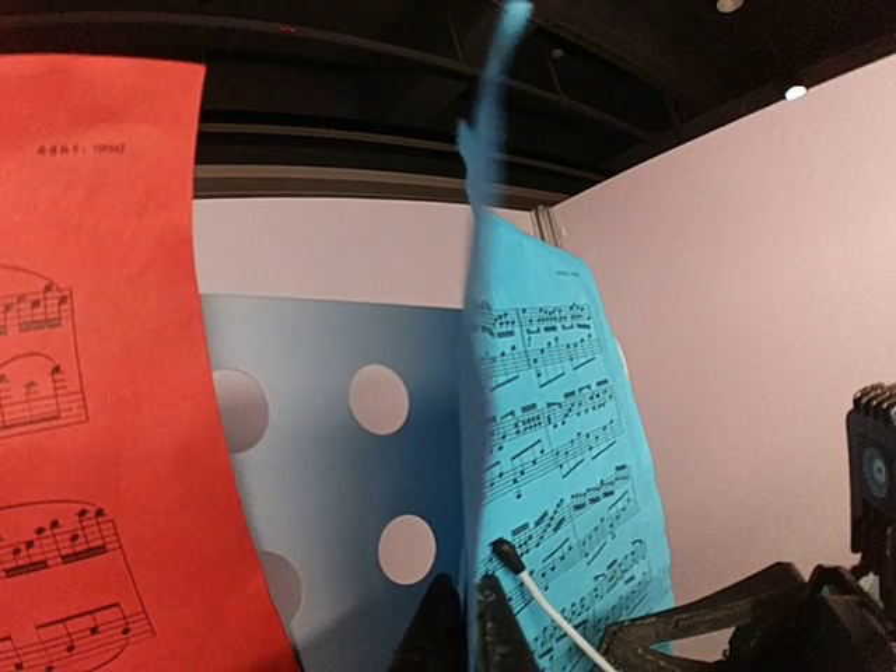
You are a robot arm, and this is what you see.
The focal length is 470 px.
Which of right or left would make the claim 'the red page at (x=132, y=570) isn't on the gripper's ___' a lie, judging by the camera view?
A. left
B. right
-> A
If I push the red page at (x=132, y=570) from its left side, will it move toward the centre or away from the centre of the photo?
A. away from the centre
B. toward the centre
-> B
